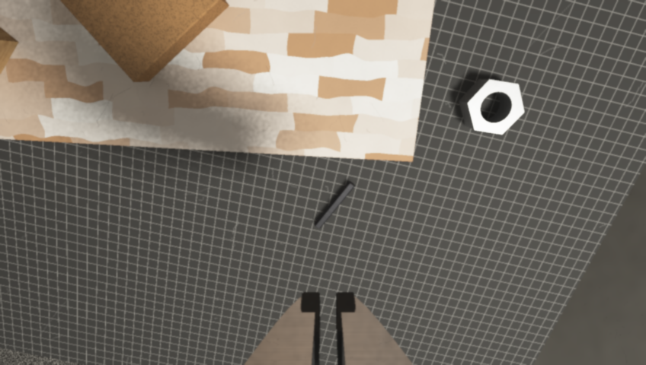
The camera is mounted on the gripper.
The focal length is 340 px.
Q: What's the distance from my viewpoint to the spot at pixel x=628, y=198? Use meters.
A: 0.393 m
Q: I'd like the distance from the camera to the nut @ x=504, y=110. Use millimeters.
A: 224 mm
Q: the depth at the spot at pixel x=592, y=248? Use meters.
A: 0.263 m
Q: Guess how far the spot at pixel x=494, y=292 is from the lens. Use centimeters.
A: 27.9 cm
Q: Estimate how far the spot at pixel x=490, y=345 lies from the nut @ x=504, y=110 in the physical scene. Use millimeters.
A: 207 mm
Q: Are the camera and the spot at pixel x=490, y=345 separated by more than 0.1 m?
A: yep
